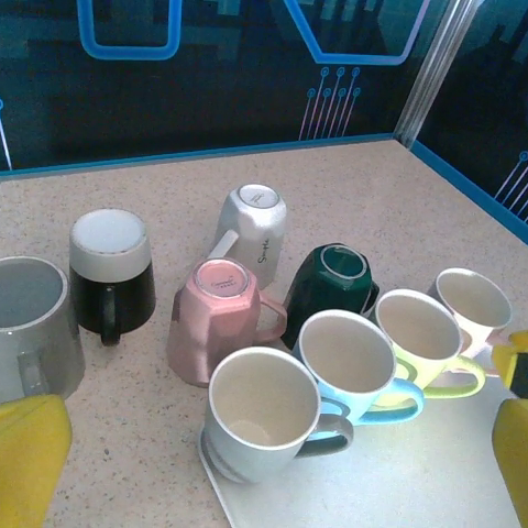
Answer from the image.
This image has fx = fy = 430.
Q: To set a cup at the far left of the pair in the image, next to which object should it go, the pink mug at x=219, y=303 or the dark mug at x=111, y=279?
Options: the dark mug | the pink mug
A: the dark mug
Q: Would pulling the dark mug at x=111, y=279 to the right bring it closer to the centre of the photo?
Options: yes | no
A: yes
Q: If this image were mirrored top-to-bottom, would the pink mug at x=219, y=303 then be to the left or right of the blue mug at x=348, y=354?
Options: right | left
A: left
